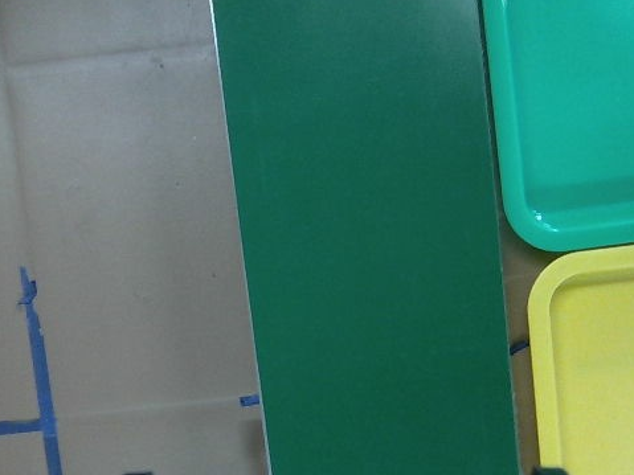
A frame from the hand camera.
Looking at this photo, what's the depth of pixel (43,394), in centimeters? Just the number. 42.3
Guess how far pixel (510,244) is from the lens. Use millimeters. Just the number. 428
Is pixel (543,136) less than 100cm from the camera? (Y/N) Y
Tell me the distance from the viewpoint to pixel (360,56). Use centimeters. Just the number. 35.0
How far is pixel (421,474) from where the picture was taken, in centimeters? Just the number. 36.1
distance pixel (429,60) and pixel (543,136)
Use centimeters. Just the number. 12.0
